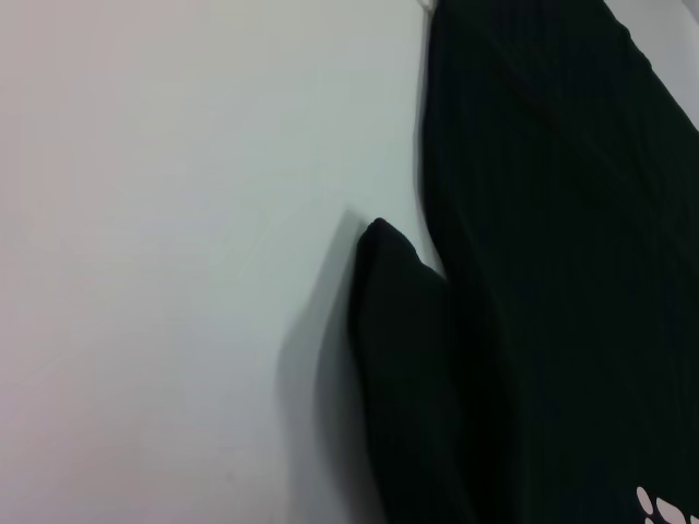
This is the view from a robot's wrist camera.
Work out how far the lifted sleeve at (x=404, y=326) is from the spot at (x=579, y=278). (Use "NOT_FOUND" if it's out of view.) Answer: 0.163 m
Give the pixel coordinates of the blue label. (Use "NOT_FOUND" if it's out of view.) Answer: NOT_FOUND
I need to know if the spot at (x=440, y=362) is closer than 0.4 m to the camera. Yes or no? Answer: Yes
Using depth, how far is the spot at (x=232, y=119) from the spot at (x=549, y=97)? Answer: 0.267 m
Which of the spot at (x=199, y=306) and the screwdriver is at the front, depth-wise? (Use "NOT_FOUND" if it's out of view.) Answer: NOT_FOUND
